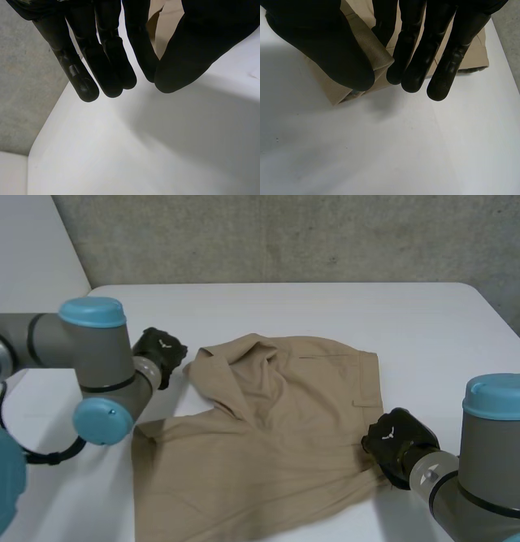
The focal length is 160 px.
Relative to the camera, the surface at (x=72, y=100) sits at a depth of 45.4 cm.
The real-world distance between the surface at (x=14, y=11) and the surface at (x=29, y=113) is approximately 30.2 cm.
The surface at (x=60, y=89) lies at roughly 54.9 cm from the camera.
The camera is separated from the surface at (x=35, y=39) by 47.6 cm.
